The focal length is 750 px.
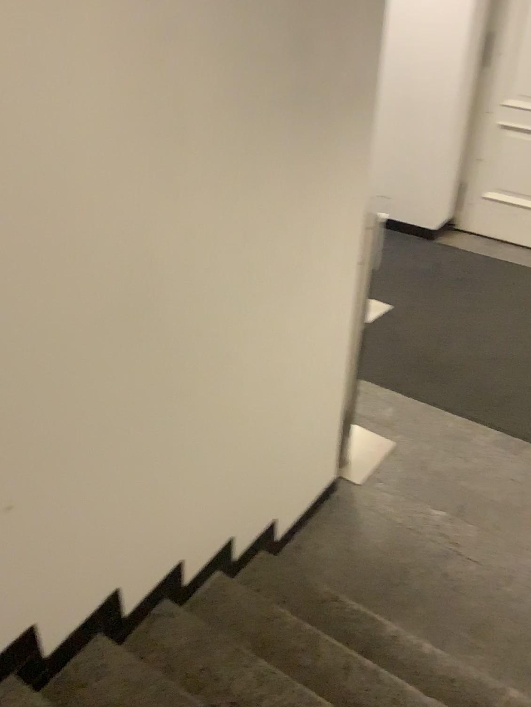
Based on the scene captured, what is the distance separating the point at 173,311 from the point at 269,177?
1.64ft

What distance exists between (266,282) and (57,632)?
120 centimetres

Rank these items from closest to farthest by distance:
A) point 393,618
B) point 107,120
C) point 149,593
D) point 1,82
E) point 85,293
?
1. point 1,82
2. point 107,120
3. point 85,293
4. point 149,593
5. point 393,618

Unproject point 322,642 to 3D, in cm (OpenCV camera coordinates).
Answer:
(20, 100, 258)

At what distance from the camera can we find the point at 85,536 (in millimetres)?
2032

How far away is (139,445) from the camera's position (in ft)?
6.90

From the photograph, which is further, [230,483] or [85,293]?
[230,483]

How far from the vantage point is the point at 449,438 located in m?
3.98

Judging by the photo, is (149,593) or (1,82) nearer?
(1,82)

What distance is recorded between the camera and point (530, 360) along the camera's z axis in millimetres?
4580

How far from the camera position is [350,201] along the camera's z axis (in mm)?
2575

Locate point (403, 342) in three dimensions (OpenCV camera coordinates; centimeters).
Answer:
(88, -7, 477)

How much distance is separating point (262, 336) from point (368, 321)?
260cm

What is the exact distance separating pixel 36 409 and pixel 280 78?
1.11 m

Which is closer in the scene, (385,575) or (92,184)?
(92,184)

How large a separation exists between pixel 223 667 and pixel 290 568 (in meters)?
0.84

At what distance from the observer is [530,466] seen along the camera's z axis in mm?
3819

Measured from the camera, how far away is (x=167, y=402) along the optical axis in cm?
216

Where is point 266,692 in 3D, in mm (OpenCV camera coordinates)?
(1, 1034, 2266)

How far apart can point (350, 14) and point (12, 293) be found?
1347 mm

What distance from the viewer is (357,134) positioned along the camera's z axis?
242cm

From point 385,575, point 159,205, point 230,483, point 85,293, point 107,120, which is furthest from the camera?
point 385,575

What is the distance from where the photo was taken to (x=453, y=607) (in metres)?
3.08
